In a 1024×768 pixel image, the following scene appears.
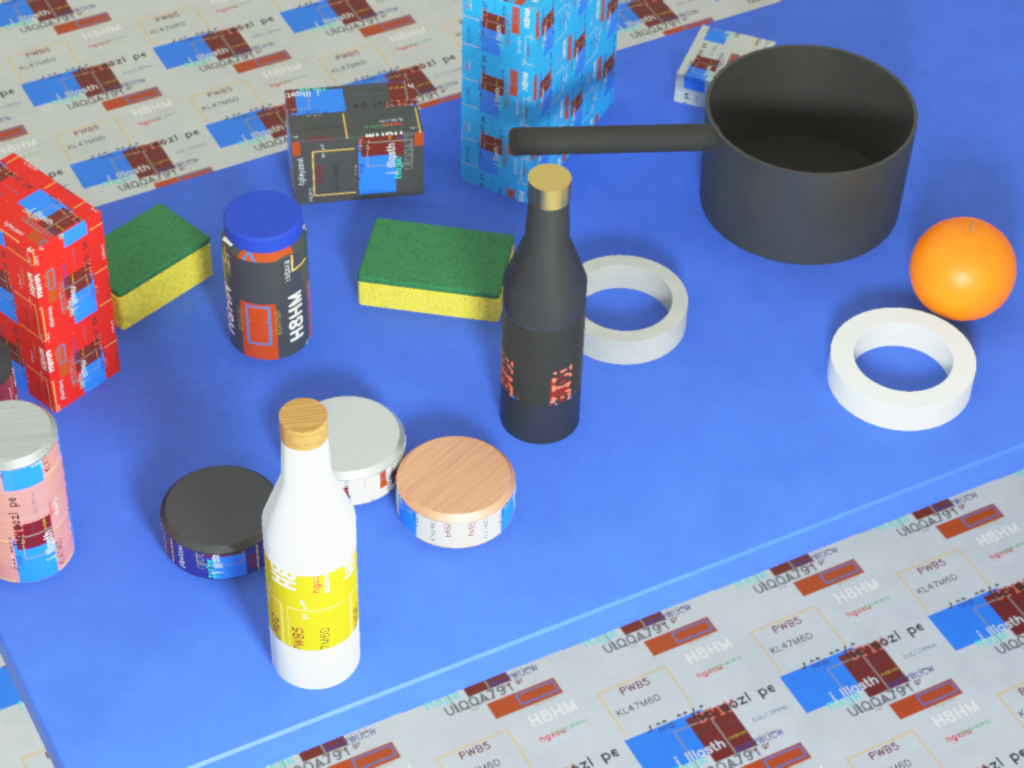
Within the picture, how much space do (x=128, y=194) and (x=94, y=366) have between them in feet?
3.76

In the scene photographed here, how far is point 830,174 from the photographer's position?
1904 millimetres

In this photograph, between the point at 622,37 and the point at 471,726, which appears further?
the point at 622,37

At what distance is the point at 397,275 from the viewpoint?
190.6 cm

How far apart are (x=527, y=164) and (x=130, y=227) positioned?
1.059 ft

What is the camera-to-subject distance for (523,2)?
1892mm

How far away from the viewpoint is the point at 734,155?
1.93 m

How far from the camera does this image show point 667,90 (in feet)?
6.99

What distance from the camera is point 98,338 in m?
1.83

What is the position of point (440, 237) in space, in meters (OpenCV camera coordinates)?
(-0.056, -0.116, 1.939)

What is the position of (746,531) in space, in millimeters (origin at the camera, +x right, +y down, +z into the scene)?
(168, 106, 1763)

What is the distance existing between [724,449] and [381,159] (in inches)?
15.30

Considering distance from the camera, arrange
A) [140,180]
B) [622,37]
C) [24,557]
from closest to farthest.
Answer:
[24,557] → [140,180] → [622,37]

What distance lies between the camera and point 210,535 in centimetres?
170.2

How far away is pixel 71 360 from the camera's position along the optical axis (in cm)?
181.5

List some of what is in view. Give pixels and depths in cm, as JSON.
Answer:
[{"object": "pot", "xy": [787, 130], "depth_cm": 208.0}]

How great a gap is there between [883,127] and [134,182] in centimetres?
121.2

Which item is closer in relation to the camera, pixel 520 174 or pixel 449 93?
pixel 520 174
